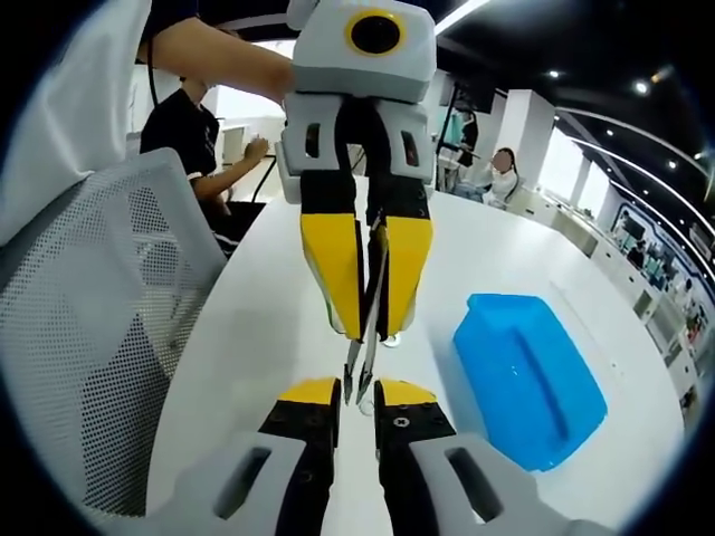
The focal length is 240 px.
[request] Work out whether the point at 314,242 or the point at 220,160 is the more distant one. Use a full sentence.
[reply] Between the point at 314,242 and the point at 220,160, the one lying at greater depth is the point at 220,160.
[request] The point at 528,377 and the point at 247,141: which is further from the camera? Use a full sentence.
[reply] Between the point at 528,377 and the point at 247,141, the object deeper in the scene is the point at 247,141.
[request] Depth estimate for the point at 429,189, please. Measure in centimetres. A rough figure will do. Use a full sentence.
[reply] From where the picture was taken, the point at 429,189 is about 11 cm away.
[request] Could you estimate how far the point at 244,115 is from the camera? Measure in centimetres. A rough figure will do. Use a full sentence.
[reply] From the viewpoint of this photo, the point at 244,115 is 317 cm away.
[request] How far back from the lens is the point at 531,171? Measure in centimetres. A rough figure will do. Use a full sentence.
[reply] In this image, the depth of the point at 531,171 is roughly 304 cm.
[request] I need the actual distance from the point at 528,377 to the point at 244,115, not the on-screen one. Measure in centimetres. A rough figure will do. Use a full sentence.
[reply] The estimated distance from the point at 244,115 to the point at 528,377 is 478 cm.
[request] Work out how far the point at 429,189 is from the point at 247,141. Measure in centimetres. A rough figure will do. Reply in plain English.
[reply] Straight-line distance, the point at 429,189 to the point at 247,141: 426 cm.
